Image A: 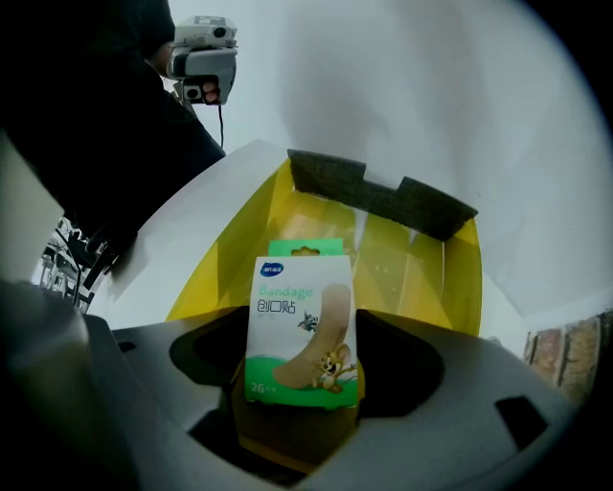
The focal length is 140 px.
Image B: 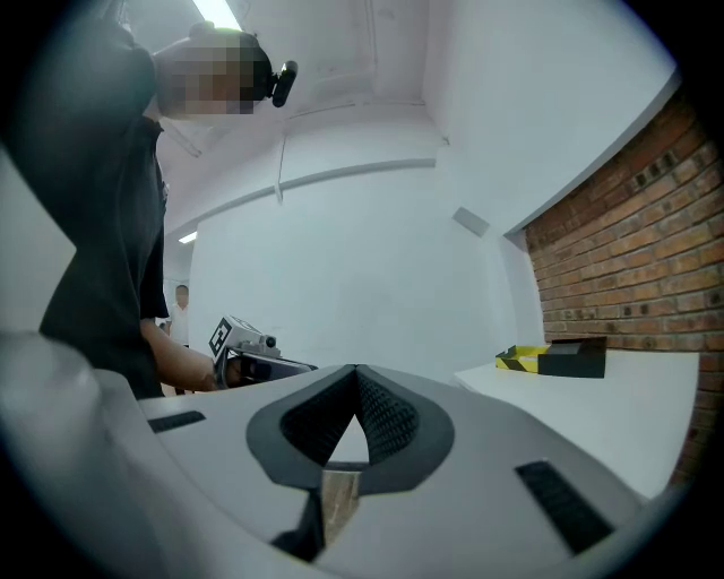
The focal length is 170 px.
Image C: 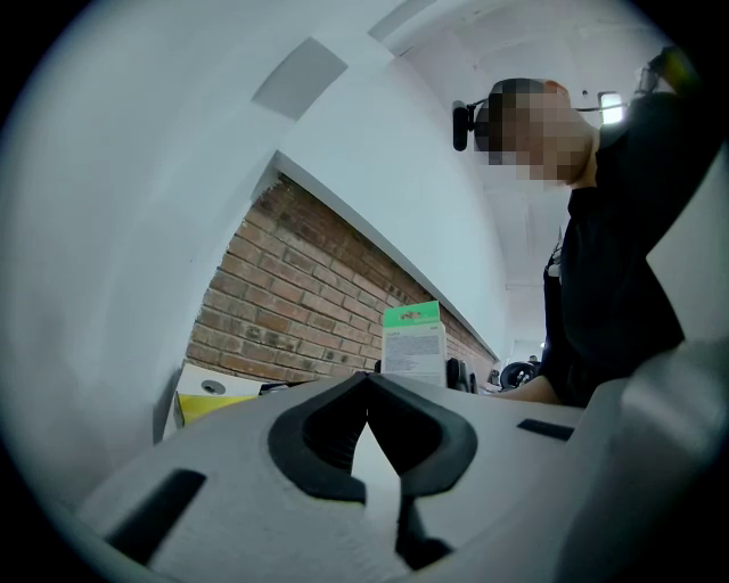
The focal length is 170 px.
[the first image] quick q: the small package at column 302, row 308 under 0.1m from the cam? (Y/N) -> Y
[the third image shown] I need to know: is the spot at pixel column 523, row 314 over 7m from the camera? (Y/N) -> N
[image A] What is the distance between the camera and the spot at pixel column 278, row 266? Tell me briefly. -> The depth is 0.096m.
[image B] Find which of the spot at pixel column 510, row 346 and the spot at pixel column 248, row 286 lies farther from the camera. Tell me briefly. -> The spot at pixel column 248, row 286 sits farther back.
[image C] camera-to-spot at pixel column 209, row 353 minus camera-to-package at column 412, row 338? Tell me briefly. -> Depth difference is 0.238m.
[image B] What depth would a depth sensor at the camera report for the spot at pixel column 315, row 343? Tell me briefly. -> Approximately 0.977m.
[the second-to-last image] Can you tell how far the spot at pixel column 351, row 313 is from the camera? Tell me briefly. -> It's about 0.989m away.
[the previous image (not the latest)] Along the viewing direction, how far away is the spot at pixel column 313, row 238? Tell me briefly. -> Roughly 1.113m from the viewpoint.
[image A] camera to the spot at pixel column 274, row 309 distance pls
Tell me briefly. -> Estimated at 0.084m.
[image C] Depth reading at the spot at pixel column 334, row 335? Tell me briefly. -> The spot at pixel column 334, row 335 sits about 0.706m away.
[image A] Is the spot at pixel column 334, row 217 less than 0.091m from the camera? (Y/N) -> N
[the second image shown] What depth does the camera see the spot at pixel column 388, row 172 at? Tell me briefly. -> 1.165m.
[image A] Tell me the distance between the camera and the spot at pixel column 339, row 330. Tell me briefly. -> I'd estimate 0.077m.
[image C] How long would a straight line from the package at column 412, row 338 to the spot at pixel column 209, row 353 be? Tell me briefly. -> About 0.605m apart.
